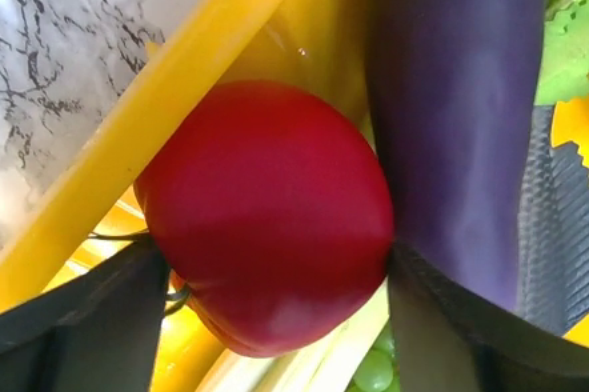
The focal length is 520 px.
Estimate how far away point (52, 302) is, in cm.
9.3
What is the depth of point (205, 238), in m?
0.122
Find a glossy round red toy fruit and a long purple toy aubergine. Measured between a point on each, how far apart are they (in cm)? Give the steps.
Glossy round red toy fruit: pixel (268, 208), depth: about 12.0 cm
Long purple toy aubergine: pixel (453, 62), depth: about 13.7 cm
Difference in the image plane: about 6.1 cm
Depth difference = 13.7 - 12.0 = 1.7 cm
Distance = sqrt(difference in the image plane^2 + depth difference^2) = sqrt(6.1^2 + 1.7^2) = 6.3 cm
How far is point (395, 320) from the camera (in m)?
0.128
